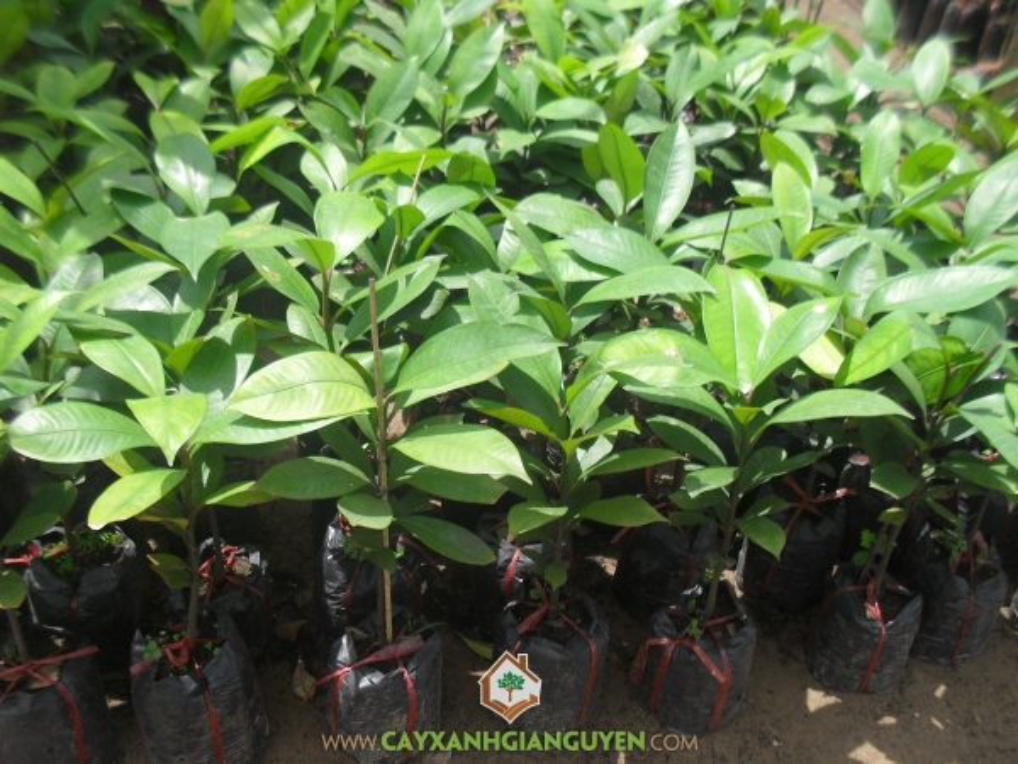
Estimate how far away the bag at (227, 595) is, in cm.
138.9
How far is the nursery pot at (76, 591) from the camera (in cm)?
162.0
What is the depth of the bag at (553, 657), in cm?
127.4
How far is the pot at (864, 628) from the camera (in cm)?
134.3
